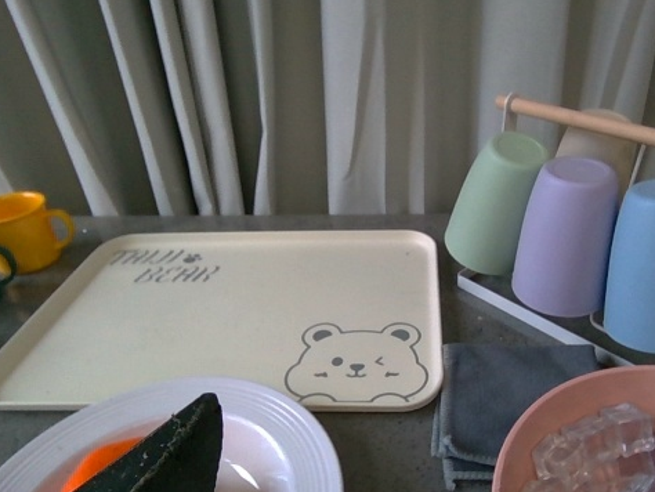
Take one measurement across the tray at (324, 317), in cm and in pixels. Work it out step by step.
Actual size: about 38.2 cm
Opposite edges: (28, 320), (440, 320)
Apparent size = 440 - 28 = 412 px
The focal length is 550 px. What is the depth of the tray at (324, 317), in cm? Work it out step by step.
Depth = focal length * actual size / apparent size = 550 * 38.2 / 412 = 51.0 cm
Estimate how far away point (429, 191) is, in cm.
68.8
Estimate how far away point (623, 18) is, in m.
0.54
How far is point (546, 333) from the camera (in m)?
0.49
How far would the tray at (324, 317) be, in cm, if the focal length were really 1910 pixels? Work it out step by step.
Depth = focal length * actual size / apparent size = 1910 * 38.2 / 412 = 177.1 cm
